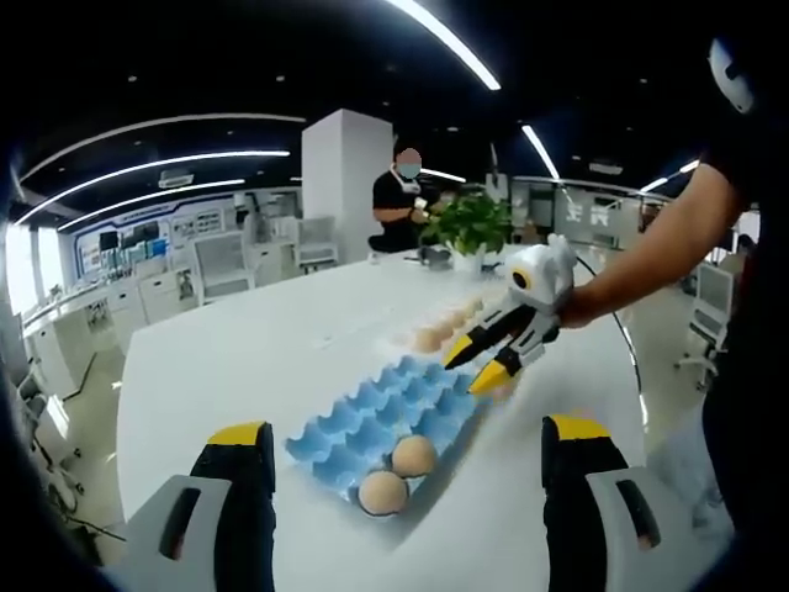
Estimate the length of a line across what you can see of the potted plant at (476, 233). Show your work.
Real size ≈ 26.3 cm
Edge pixels: (448, 204), (495, 252)
Apparent size = √((495 − 448)² + (252 − 204)²) = 67 px
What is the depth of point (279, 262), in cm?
246.9
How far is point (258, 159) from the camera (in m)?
4.626
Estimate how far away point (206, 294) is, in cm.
153.3
